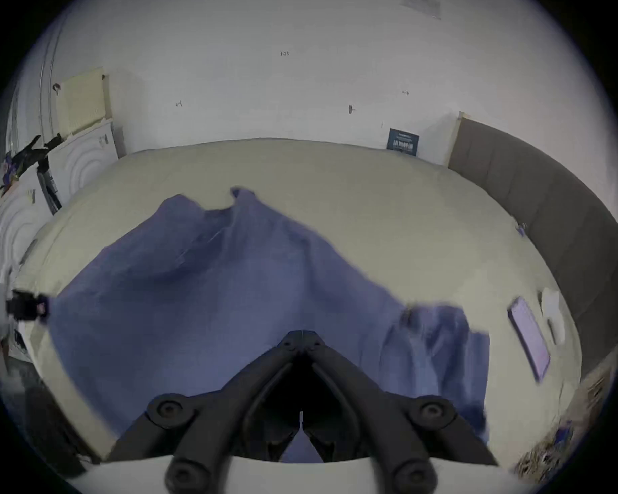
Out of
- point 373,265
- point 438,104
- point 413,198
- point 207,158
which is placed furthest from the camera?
point 438,104

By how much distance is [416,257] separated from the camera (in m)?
0.275

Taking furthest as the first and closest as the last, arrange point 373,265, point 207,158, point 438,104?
point 438,104
point 207,158
point 373,265

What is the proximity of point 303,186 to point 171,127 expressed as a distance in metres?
1.102

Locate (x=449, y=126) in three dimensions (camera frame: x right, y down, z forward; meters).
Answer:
(0.780, -0.666, 0.723)

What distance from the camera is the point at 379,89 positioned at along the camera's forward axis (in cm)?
68.4

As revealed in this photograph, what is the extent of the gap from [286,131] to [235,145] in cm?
27.8

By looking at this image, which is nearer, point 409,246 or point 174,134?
point 409,246

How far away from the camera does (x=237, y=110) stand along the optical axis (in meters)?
0.791

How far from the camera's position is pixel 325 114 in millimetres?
803

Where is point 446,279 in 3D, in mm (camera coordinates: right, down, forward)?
(214, 50, 243)

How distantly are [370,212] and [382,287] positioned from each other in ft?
0.586

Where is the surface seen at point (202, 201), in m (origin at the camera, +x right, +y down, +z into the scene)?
(-0.223, -0.096, 0.353)

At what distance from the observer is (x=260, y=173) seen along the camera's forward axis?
47.4cm

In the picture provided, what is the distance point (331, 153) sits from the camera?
26.93 inches

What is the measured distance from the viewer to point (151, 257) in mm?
213

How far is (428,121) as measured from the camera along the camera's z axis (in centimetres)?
74.6

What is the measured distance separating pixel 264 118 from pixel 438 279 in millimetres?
1011

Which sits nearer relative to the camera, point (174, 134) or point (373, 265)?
point (373, 265)

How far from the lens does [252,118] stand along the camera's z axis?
821 millimetres

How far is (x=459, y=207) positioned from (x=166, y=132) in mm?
1511

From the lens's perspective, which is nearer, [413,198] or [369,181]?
[413,198]

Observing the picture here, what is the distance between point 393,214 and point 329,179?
192 millimetres
